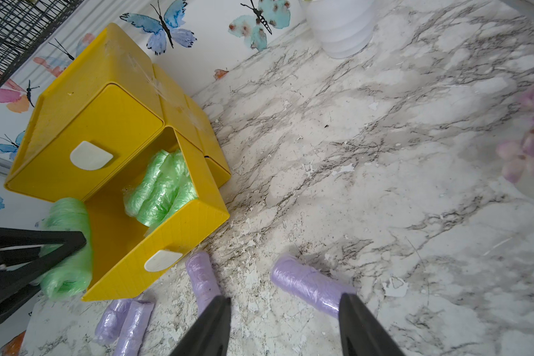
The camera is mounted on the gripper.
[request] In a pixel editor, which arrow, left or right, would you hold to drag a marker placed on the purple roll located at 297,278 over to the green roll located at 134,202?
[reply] Left.
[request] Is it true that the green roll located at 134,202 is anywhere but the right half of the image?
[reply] Yes.
